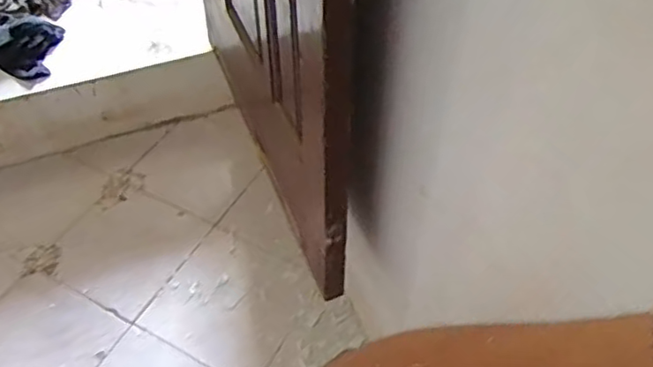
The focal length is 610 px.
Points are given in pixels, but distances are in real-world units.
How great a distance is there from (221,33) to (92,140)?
48.5 centimetres

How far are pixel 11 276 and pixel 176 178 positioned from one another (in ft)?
1.532

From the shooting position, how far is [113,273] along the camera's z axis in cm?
140.7

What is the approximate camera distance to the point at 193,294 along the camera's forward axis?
134.4 centimetres

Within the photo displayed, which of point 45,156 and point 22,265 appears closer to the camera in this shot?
point 22,265

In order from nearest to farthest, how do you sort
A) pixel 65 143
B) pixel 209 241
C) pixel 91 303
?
pixel 91 303, pixel 209 241, pixel 65 143

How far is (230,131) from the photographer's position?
1.715 meters

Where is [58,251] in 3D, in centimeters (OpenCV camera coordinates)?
(-63.1, 16.1, 142.8)

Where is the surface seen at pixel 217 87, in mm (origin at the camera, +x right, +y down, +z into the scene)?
(-301, -264, 1683)

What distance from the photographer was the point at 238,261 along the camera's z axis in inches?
54.94

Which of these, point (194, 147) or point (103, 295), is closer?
point (103, 295)

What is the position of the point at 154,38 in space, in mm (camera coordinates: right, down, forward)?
(-456, -385, 1622)

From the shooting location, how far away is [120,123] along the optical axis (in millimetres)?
1653

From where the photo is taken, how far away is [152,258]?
144.0cm

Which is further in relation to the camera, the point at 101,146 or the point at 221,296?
the point at 101,146

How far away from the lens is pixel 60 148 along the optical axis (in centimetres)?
162.7

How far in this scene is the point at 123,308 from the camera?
4.344 feet

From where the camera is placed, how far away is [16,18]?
1694 millimetres

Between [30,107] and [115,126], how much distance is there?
0.701 ft

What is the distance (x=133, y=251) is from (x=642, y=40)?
1290mm

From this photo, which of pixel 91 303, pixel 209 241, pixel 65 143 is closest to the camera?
pixel 91 303

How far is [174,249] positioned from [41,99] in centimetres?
51.2

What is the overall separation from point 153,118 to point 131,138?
0.268 feet
